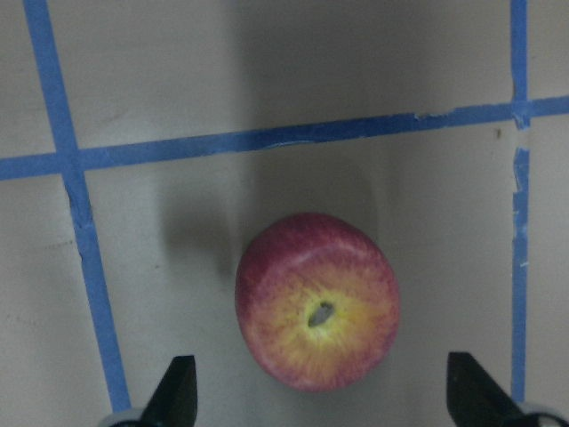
From the camera's viewpoint, is the red apple seen at <316, 302> closer in than the point at <448, 107>? True or false?
true
How do the point at <345, 317> and the point at <211, 396> compare, which is closer to the camera?
the point at <345, 317>
Give me the depth of the point at <514, 300>.
24.8cm
The point at <281, 178> — depth?
21.1cm
